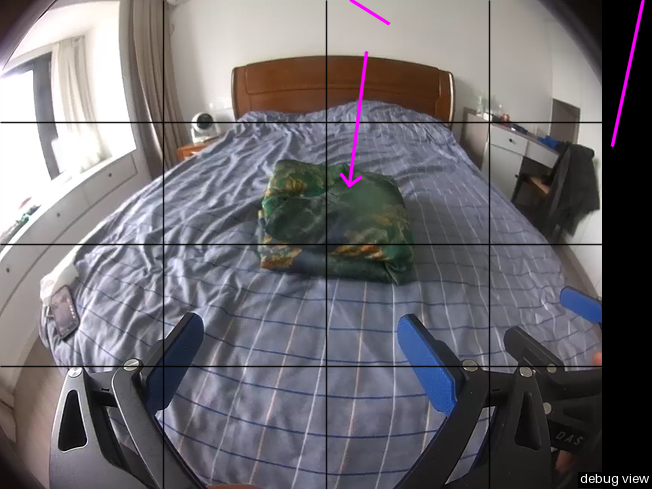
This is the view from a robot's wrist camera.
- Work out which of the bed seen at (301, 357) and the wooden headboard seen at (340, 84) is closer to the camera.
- The bed
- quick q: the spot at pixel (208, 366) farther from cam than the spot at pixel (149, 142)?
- No
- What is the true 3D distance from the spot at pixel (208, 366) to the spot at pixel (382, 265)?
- 31.1 cm
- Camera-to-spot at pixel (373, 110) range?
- 125.9 cm
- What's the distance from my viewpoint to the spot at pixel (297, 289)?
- 36.2 cm
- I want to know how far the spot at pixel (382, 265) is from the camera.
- 36.9 cm
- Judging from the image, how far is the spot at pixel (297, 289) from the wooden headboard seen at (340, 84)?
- 171.4 cm
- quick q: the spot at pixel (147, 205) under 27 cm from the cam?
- No
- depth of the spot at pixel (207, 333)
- 31.6 cm
